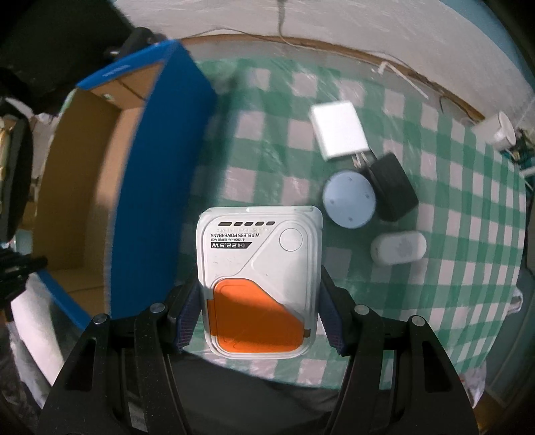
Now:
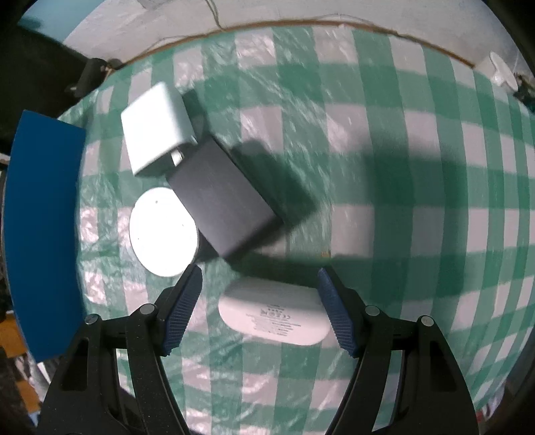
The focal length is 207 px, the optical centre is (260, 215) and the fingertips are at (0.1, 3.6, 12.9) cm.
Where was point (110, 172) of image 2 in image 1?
[277, 144]
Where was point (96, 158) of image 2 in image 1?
[259, 126]
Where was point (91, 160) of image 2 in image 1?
[249, 125]
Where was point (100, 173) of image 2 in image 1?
[264, 141]
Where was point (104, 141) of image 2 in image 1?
[268, 115]
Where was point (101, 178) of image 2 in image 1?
[265, 146]
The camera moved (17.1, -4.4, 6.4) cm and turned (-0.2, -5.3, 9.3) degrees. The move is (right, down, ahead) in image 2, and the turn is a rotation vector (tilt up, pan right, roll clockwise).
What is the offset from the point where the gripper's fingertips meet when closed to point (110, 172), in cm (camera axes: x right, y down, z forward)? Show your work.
Same point in image 1: (277, 144)
Lens distortion: too large to triangulate
Depth by eye ≈ 15.9 cm
Right of the camera ≈ -14.5 cm
Down from the camera ≈ -4.1 cm
Offset = (right, down, depth) - fingertips = (-14.5, -4.1, 15.9) - (0.1, 3.6, 12.9) = (-14.6, -7.7, 3.0) cm
Between the fingers? no
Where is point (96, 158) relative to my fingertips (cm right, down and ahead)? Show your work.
Same point in image 1: (259, 126)
Lens distortion: too large to triangulate
Depth by eye ≈ 16.1 cm
Right of the camera ≈ -17.3 cm
Down from the camera ≈ -6.0 cm
Offset = (right, down, depth) - fingertips = (-17.3, -6.0, 16.1) - (0.1, 3.6, 12.9) = (-17.4, -9.6, 3.2) cm
Between the fingers? no
